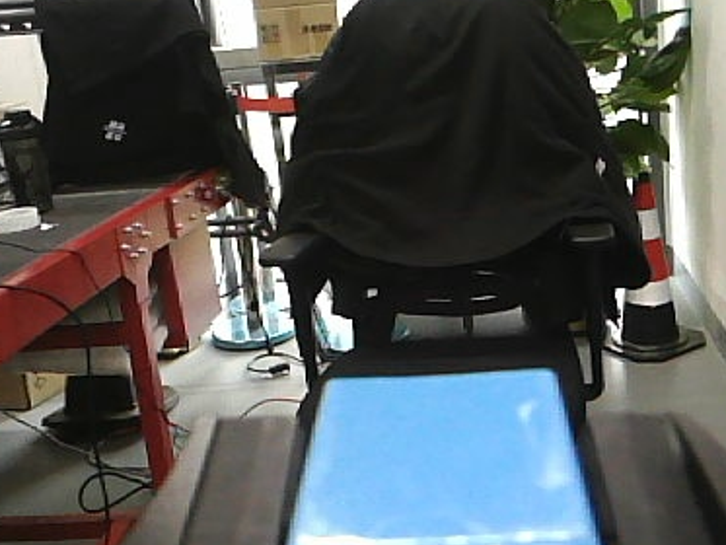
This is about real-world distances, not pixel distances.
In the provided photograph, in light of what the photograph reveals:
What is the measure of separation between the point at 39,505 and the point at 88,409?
0.39m

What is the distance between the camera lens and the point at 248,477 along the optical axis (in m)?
0.10

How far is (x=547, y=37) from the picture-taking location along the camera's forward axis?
1.74 m

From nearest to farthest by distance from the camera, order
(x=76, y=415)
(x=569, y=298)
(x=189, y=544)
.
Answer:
(x=189, y=544), (x=569, y=298), (x=76, y=415)

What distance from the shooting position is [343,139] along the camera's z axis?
1846mm

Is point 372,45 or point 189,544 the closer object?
point 189,544

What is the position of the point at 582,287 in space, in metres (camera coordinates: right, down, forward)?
(0.381, 0.026, 1.660)

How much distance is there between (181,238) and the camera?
82.25 inches

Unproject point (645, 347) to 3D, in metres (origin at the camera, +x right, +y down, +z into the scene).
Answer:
(0.793, 0.212, 2.696)

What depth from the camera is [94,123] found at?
2.12 meters

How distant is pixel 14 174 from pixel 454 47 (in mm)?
848

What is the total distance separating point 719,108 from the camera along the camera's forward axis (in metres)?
2.38

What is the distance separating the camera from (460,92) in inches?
70.56

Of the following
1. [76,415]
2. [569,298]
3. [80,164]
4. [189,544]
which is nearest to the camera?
[189,544]

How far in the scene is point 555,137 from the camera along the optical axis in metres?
1.73

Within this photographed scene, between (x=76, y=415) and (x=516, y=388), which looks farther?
(x=76, y=415)

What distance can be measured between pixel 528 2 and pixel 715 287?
3.976 ft

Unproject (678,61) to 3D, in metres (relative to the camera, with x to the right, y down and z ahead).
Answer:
(0.894, -0.600, 2.677)

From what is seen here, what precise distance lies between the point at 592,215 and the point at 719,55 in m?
0.97

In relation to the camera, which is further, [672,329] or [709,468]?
[672,329]

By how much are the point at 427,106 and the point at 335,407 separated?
5.717ft

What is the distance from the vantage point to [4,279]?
148.5 centimetres

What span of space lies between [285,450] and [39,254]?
5.289 feet
